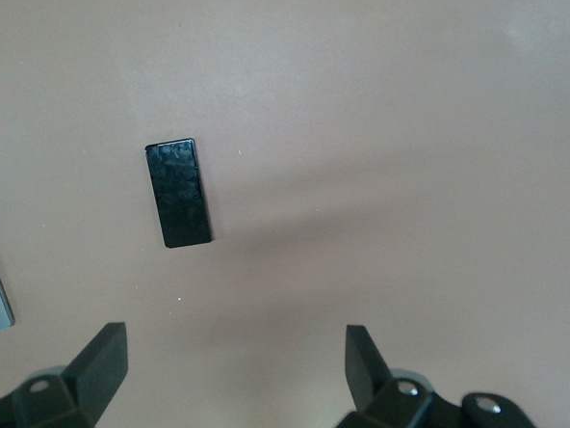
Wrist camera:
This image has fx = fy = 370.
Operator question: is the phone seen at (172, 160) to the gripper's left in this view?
yes
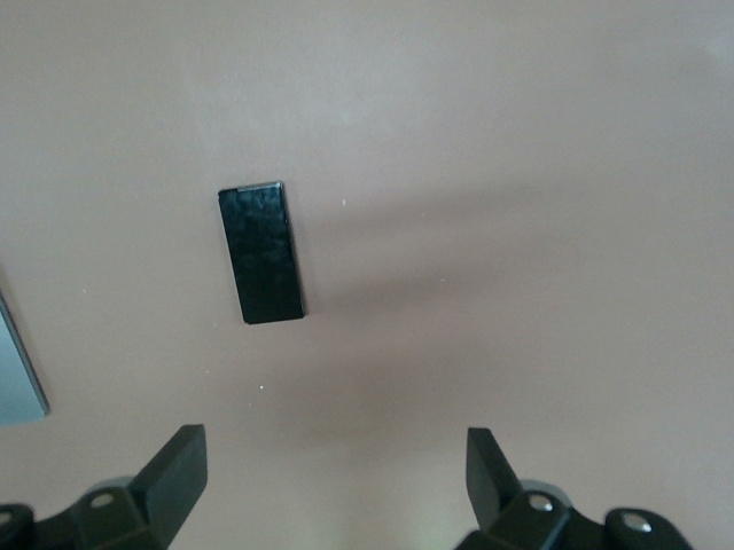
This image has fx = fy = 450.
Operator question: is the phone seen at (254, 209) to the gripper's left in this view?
yes
